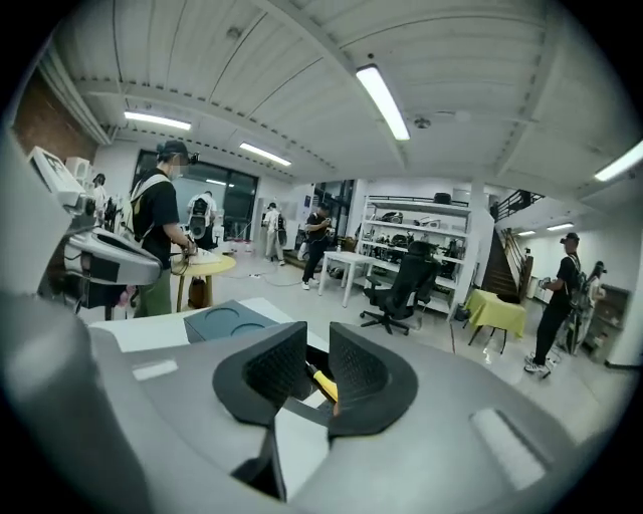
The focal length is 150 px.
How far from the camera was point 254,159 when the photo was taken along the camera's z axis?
391.7 cm

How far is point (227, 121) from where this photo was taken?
72.20 inches

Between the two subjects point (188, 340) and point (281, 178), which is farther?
point (281, 178)

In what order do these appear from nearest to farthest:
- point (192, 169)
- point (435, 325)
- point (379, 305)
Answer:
1. point (379, 305)
2. point (435, 325)
3. point (192, 169)

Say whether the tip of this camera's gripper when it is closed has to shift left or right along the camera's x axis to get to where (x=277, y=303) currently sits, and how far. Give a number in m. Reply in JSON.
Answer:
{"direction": "left", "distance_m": 0.590}

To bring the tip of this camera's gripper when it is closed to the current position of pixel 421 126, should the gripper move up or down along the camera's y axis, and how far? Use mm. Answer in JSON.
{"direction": "up", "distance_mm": 1524}

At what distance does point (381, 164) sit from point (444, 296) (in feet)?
10.742

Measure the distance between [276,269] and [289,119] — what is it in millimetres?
3154

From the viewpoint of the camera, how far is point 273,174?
468.8cm

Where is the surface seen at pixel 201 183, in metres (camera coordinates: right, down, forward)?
(-3.425, -1.996, 3.538)

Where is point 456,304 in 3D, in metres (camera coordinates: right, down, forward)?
(2.451, 0.947, 2.100)

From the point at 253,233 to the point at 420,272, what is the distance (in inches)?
187.77

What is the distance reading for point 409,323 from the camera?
1894 mm

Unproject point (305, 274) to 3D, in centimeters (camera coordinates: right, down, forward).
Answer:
(-26.6, 43.9, 291.5)

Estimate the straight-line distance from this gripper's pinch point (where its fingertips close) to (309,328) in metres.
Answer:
1.731

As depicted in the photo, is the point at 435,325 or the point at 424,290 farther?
the point at 435,325

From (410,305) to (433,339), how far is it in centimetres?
77.6

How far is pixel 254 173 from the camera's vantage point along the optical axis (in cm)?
431.0

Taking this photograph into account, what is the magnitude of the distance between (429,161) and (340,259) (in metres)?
2.827

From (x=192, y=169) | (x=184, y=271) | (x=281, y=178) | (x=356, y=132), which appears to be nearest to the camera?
(x=184, y=271)

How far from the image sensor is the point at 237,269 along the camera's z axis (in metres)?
3.092

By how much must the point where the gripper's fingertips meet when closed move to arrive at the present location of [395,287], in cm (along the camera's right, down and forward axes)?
(79.1, 31.8, 135.5)

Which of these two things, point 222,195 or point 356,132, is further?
point 222,195

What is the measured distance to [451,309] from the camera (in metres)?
2.052

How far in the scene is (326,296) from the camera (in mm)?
2579

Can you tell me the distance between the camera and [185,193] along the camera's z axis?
3267mm

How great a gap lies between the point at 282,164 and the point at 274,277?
3389 mm
